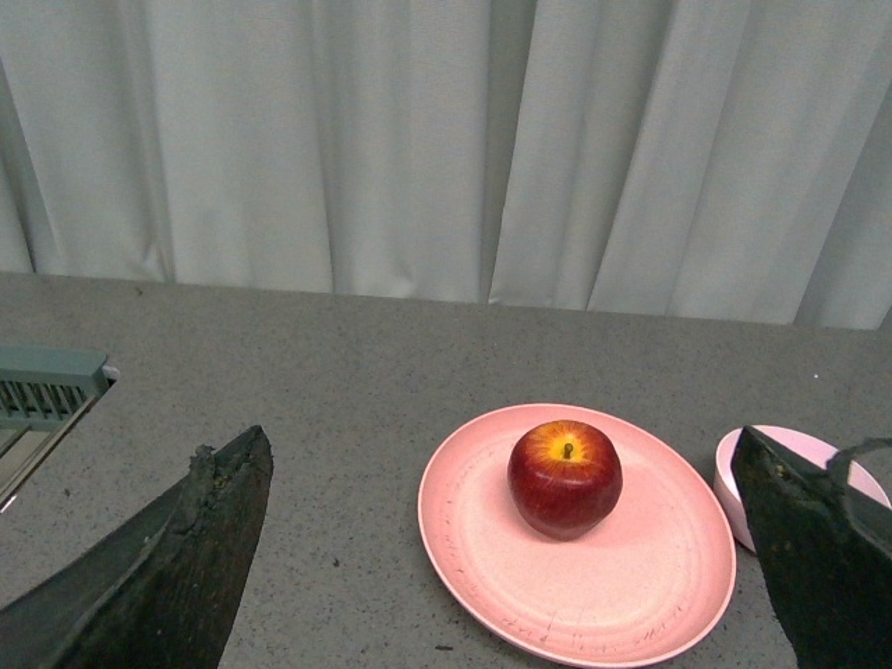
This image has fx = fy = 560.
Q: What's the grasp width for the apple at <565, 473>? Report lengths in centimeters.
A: 7.7 centimeters
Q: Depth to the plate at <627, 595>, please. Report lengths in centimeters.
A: 37.4 centimeters
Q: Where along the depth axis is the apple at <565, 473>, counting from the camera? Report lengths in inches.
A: 14.7 inches
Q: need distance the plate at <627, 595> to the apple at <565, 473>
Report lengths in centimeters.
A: 9.4 centimeters
